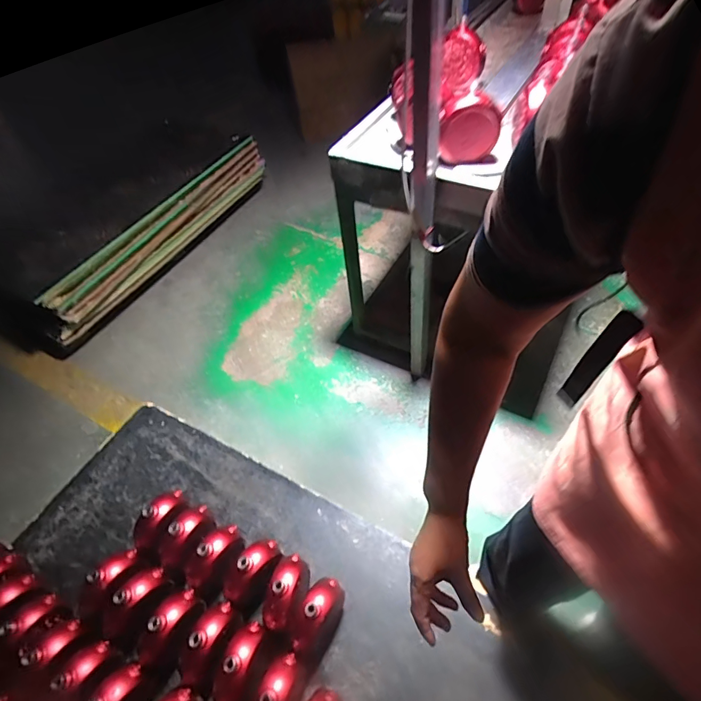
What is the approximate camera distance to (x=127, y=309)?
66.75 inches

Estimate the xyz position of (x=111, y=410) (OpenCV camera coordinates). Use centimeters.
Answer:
(-79.8, 20.0, 141.2)

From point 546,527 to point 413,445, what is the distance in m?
0.67

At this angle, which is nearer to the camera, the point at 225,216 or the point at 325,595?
the point at 325,595

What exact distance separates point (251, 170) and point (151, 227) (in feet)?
2.35

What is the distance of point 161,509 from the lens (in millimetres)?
956

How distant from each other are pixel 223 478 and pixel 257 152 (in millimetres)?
1767

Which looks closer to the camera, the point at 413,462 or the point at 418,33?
the point at 418,33

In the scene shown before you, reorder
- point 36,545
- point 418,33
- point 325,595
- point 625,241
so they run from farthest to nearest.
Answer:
point 36,545
point 325,595
point 418,33
point 625,241

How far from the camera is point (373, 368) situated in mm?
1466

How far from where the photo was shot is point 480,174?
0.95 m

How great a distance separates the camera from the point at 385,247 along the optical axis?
6.143 ft

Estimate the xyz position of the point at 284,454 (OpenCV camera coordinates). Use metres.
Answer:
(-0.203, 0.319, 1.293)

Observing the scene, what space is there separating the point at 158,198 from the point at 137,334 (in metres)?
0.56

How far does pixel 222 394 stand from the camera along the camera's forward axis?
4.710 feet

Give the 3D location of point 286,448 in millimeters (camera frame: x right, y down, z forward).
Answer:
(-198, 303, 1302)

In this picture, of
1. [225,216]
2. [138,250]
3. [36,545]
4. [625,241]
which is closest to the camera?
[625,241]

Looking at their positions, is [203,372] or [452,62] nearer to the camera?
[452,62]

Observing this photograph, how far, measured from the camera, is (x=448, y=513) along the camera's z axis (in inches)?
18.48

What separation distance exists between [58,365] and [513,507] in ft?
5.35

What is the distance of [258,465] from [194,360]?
0.57m

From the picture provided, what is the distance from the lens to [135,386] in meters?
1.45

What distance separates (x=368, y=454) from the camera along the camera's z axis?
4.212 feet
